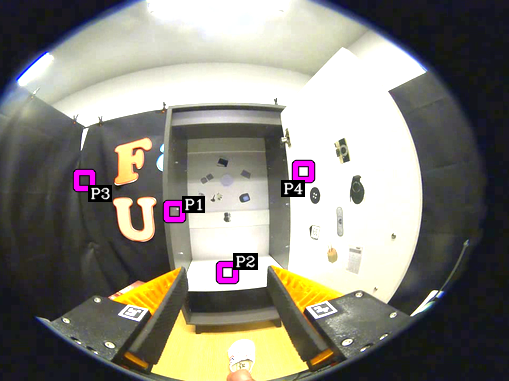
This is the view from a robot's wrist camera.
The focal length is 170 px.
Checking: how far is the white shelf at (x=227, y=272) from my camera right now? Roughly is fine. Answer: 0.52 m.
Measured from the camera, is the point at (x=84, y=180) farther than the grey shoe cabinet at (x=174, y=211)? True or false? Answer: True.
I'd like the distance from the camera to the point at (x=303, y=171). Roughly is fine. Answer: 0.39 m.
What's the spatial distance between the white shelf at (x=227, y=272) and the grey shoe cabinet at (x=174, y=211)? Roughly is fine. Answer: 0.30 m.
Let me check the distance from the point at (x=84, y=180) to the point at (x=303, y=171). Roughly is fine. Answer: 1.22 m.
